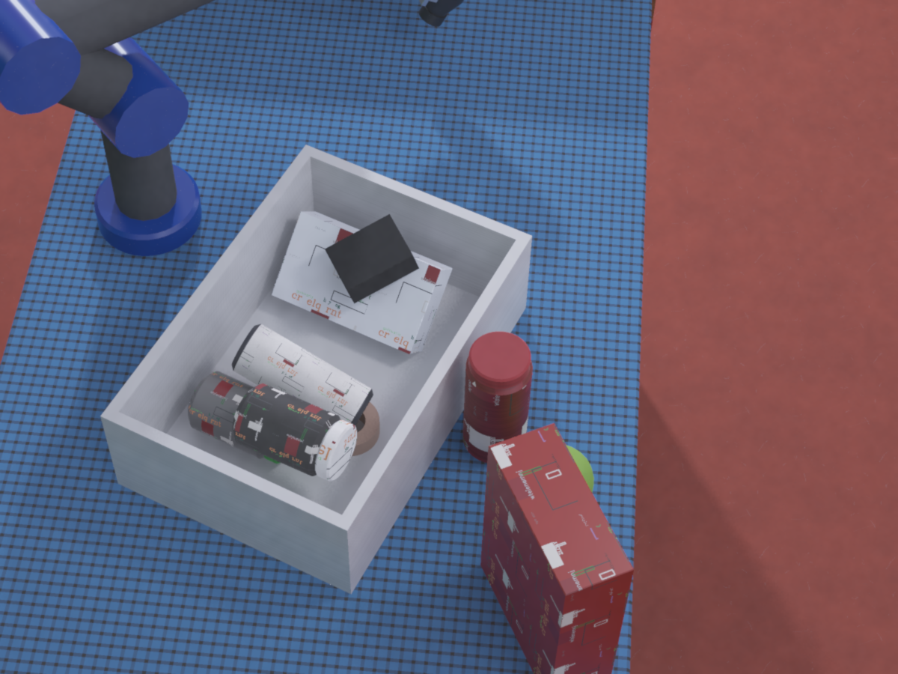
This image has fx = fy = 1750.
How much farther the spot at (x=16, y=117) is than the box at (x=372, y=258) from the camera: 1.32 m.
A straight line from the jar at (x=294, y=432) to the spot at (x=217, y=267) would be 0.21 m long.
The spot at (x=0, y=107) is at a depth of 3.07 m.
The photo places the can at (x=300, y=374) at a depth of 1.68 m.
The z-distance from the camera to the jar at (x=294, y=432) is 1.61 m.
